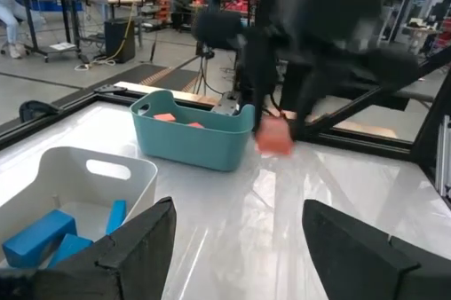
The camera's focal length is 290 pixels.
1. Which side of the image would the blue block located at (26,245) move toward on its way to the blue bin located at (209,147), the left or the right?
Right.
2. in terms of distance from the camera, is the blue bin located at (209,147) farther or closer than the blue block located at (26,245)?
Farther.
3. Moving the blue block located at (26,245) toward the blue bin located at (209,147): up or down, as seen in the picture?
Up.
